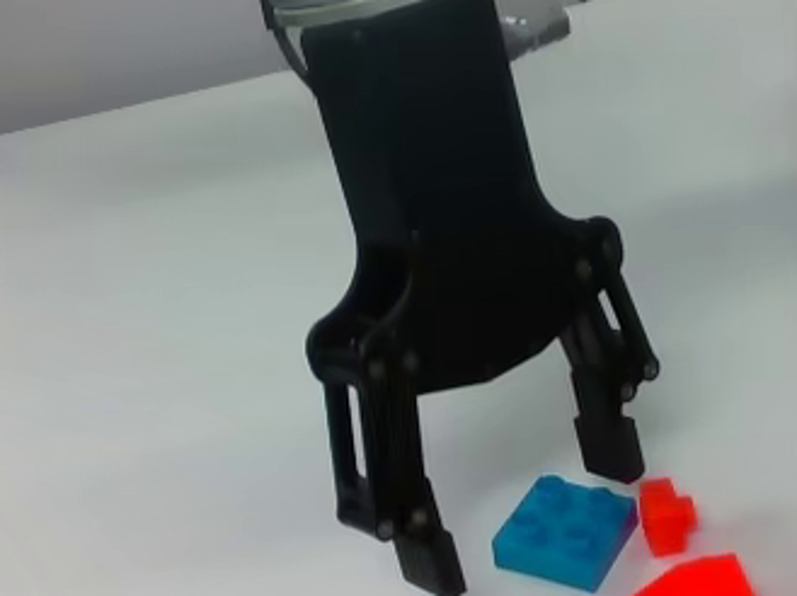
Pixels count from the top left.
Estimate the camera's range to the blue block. Approx. 41.4 cm.
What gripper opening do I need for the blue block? Approx. 3.3 cm.
